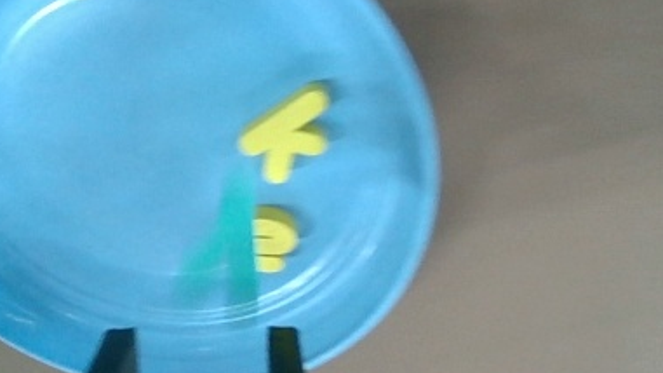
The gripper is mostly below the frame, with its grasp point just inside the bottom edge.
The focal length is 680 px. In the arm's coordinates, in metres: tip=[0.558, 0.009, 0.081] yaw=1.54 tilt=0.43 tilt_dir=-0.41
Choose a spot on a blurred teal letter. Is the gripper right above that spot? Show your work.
Blurred teal letter: at (228, 248)
Spot straight below the gripper: (252, 179)
Error right in the image ≈ -0.009 m
Error up in the image ≈ -0.030 m
Image right, in the arm's axes = (cos(yaw), sin(yaw)) = (cos(1.54), sin(1.54)) = (0.031, 1.000)
Image up, in the arm's axes = (-sin(yaw), cos(yaw)) = (-1.000, 0.031)
Move = error right * image right + error up * image up = -0.009 * (0.031, 1.000) + (-0.030) * (-1.000, 0.031) = (0.030, -0.010) m
Target = tip + move = (0.558, 0.009) + (0.030, -0.010) = (0.588, -0.001) m
Distance to move = sqrt(0.030^2 + (-0.010)^2) = 0.032 m
Lined up (within 0.02 m)? 0.032 >= 0.02, so no
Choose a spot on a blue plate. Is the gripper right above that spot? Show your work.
Blue plate: at (30, 122)
Spot straight below the gripper: (252, 179)
Error right in the image ≈ -0.080 m
Error up in the image ≈ 0.019 m
Image right, in the arm's axes = (cos(yaw), sin(yaw)) = (cos(1.54), sin(1.54)) = (0.031, 1.000)
Image up, in the arm's axes = (-sin(yaw), cos(yaw)) = (-1.000, 0.031)
Move = error right * image right + error up * image up = -0.080 * (0.031, 1.000) + 0.019 * (-1.000, 0.031) = (-0.021, -0.079) m
Target = tip + move = (0.558, 0.009) + (-0.021, -0.079) = (0.537, -0.070) m
Distance to move = sqrt((-0.021)^2 + (-0.079)^2) = 0.082 m
Lined up (within 0.02 m)? 0.082 >= 0.02, so no
